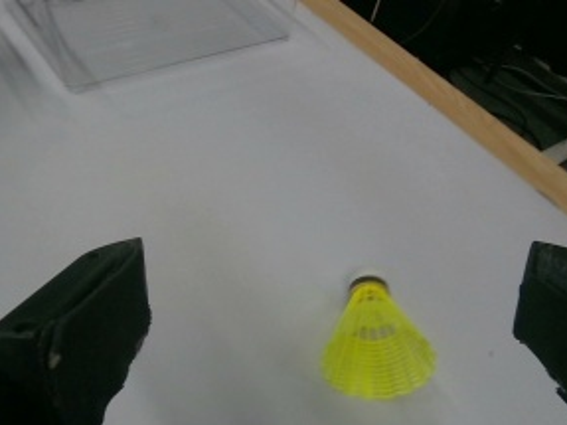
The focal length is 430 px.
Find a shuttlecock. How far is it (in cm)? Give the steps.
Location: (380, 356)
Endpoints: (344, 314), (402, 395)
Apparent span = sqrt((402 - 344)^2 + (395 - 314)^2) = 100 px
Physical span ≈ 5.9 cm
Depth = focal length * physical span / apparent span = 430 * 5.9 / 100 = 25.4 cm
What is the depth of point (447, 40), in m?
1.582
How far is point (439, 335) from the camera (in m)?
0.294
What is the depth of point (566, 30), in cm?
164.0
